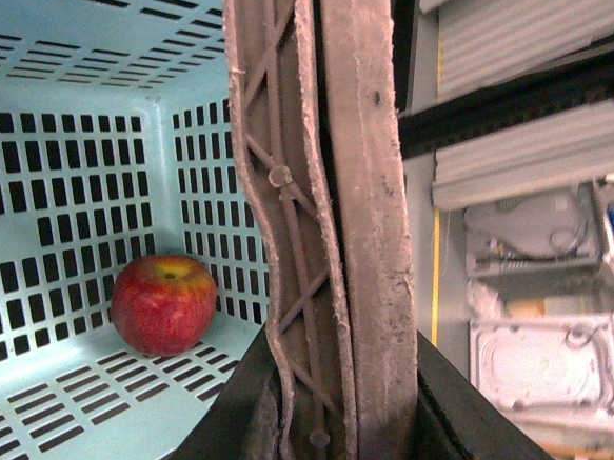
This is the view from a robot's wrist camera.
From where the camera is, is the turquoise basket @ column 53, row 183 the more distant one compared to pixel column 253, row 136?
yes
